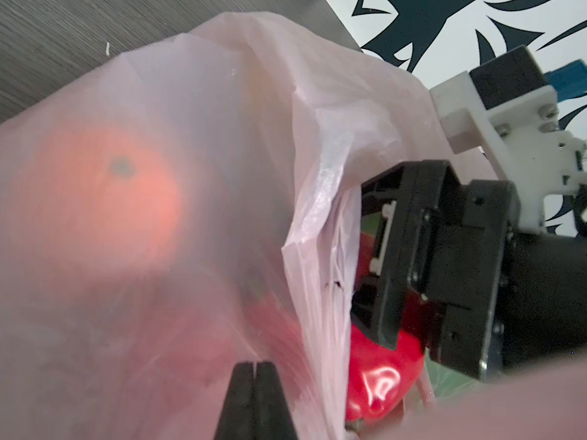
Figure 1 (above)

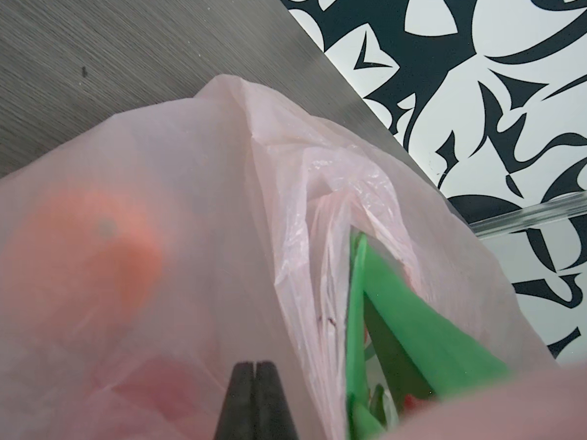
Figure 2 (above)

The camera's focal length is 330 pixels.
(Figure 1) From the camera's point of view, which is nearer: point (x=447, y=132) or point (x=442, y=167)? Point (x=442, y=167)
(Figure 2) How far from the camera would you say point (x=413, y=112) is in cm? 69 cm
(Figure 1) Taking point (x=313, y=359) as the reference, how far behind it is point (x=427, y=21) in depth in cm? 47 cm
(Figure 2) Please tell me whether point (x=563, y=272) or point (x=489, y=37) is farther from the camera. Point (x=563, y=272)
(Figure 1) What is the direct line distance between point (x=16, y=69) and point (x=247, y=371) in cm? 18 cm
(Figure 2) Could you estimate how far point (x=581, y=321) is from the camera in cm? 78 cm
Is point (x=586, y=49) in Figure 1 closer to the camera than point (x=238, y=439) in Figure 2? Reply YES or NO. NO
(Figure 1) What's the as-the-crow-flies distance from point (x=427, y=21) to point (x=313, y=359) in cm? 65 cm
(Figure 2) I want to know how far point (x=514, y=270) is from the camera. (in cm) 90 cm
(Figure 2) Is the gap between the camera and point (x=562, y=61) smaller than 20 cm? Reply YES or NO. NO
